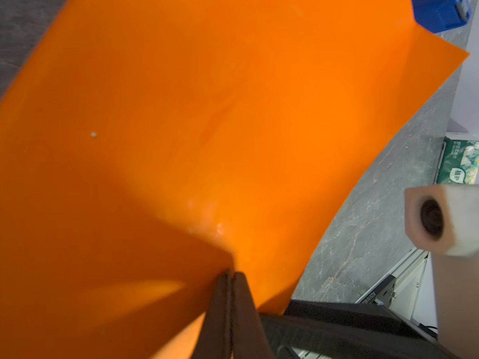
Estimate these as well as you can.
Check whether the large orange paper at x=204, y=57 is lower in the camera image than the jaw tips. No.
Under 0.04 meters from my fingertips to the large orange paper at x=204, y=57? No.
